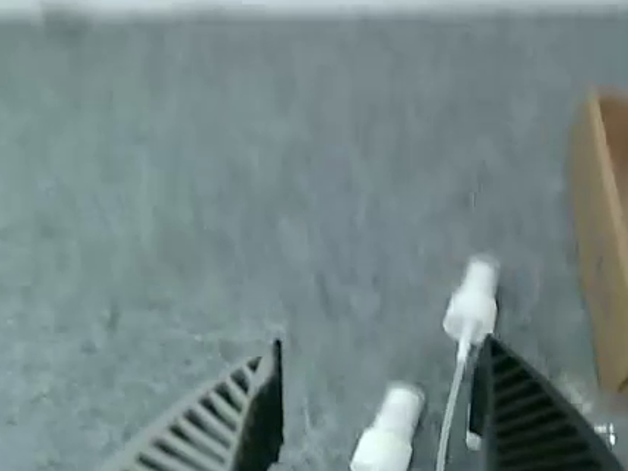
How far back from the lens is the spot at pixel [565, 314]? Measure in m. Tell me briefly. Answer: Roughly 0.287 m from the viewpoint.
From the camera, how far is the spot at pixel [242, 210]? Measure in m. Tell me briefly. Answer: About 0.332 m from the camera.
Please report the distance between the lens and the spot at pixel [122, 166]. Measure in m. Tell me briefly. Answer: Approximately 0.355 m.
